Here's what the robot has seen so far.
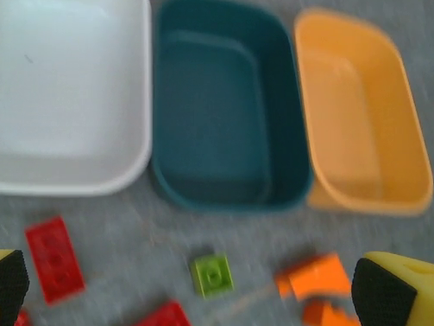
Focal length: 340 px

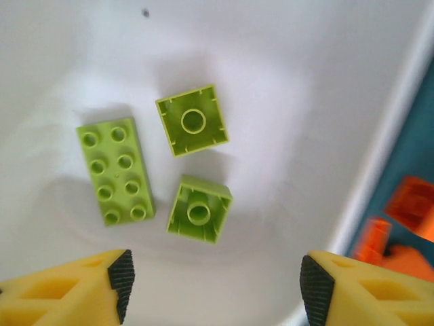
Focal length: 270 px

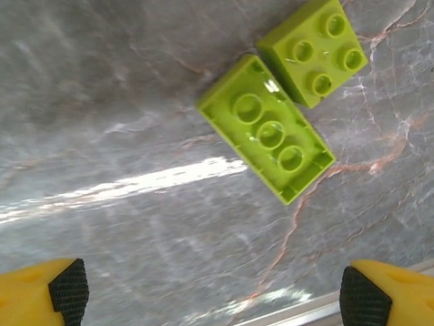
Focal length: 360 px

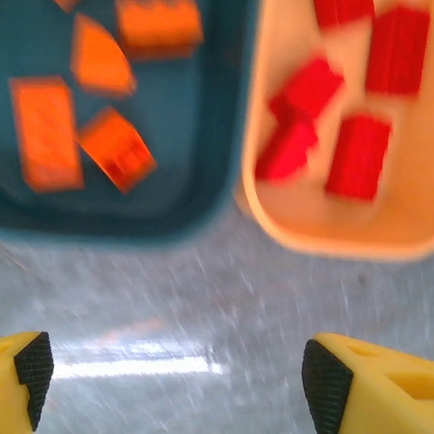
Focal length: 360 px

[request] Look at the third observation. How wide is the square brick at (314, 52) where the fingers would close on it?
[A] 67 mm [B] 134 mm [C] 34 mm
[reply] C
